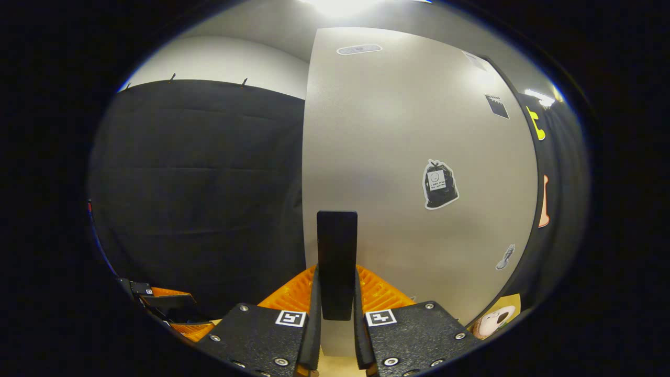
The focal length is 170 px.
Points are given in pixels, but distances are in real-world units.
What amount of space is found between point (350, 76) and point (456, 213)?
0.209m

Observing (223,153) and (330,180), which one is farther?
(223,153)

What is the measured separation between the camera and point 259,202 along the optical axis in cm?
64.1

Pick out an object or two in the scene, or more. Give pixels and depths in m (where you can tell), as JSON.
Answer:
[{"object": "handle", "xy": [336, 262], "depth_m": 0.124}, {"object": "door", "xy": [409, 157], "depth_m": 0.142}, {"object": "slipper", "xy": [492, 322]}]

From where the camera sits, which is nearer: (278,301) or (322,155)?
(278,301)

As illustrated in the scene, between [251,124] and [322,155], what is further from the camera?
[251,124]

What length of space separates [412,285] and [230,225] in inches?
24.97

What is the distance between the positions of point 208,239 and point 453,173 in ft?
2.342

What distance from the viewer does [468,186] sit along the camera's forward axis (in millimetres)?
119

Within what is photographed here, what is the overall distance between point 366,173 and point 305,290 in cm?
12.6

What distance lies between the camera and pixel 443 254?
0.414 ft

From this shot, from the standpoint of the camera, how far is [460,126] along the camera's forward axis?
0.119 m

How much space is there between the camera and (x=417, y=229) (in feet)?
0.453

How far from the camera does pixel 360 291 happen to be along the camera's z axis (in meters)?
0.096

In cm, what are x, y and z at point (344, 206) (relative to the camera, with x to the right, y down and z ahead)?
(0.9, 1.6, 16.1)

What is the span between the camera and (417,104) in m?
0.136

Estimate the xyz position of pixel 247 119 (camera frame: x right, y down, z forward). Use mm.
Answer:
(-369, -347, 565)

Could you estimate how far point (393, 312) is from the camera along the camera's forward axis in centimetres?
6.1
